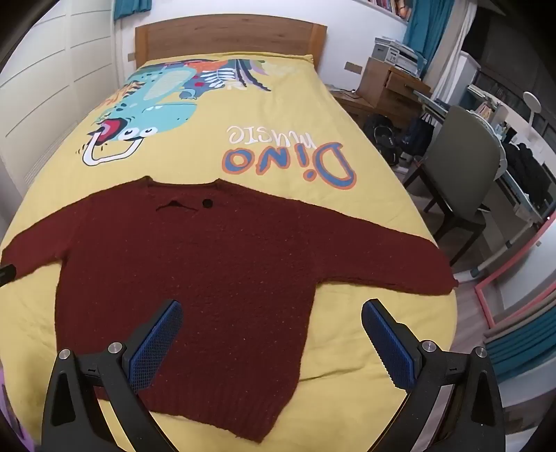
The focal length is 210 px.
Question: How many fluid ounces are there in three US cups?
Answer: Three US cups hold 24 US fluid ounces.

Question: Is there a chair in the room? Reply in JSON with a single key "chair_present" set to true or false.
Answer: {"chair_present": true}

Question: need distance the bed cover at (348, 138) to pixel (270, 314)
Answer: 69.5 centimeters

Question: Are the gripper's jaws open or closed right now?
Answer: They are open.

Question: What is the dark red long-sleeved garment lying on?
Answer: It is lying on the yellow cover spread over the bed.

